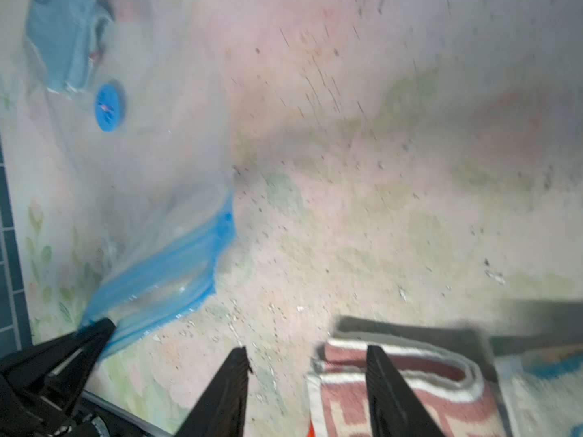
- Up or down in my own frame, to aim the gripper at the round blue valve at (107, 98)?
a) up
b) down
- a
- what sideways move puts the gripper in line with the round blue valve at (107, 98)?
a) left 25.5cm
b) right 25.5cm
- a
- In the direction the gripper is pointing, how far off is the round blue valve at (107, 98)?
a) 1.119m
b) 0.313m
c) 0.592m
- b
